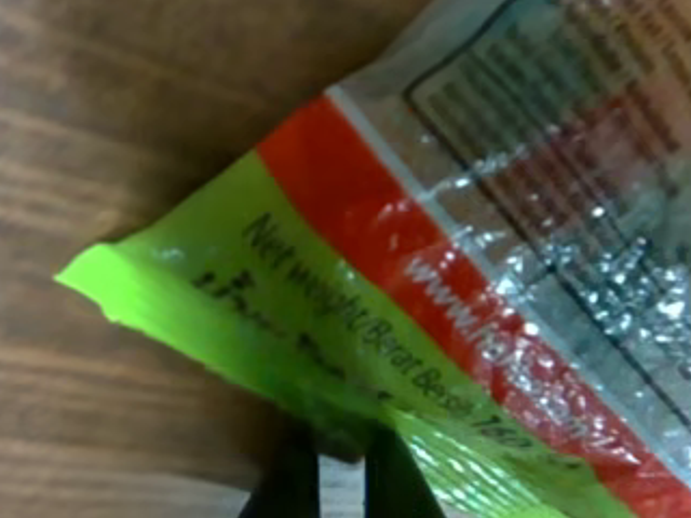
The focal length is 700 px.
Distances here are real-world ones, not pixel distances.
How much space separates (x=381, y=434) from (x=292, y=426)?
0.013 metres

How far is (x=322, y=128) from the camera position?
7.2 centimetres

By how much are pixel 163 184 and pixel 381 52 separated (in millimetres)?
27

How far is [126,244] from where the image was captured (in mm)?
74

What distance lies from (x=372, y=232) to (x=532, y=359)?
0.027m

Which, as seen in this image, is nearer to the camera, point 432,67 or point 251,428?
point 432,67

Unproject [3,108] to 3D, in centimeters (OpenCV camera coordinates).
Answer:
(-3.2, -1.4, 6.5)

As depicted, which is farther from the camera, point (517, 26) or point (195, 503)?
point (195, 503)

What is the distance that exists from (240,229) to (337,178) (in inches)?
0.45

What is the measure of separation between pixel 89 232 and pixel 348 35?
3.4 centimetres

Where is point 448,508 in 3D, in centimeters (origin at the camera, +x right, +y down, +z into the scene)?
(1.6, 3.8, 11.1)

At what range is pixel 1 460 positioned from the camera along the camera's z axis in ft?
0.275

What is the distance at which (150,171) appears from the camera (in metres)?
0.072

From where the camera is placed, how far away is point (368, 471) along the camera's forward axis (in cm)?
8.3

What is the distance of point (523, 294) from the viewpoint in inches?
3.22

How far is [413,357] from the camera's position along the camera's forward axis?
0.275ft

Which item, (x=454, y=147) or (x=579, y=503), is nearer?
(x=454, y=147)

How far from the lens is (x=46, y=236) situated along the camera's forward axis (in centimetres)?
7.2

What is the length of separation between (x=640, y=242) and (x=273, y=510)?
0.171 ft

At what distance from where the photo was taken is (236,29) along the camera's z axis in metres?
0.068

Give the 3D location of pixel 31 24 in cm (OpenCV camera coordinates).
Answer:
(-2.9, -2.1, 6.2)
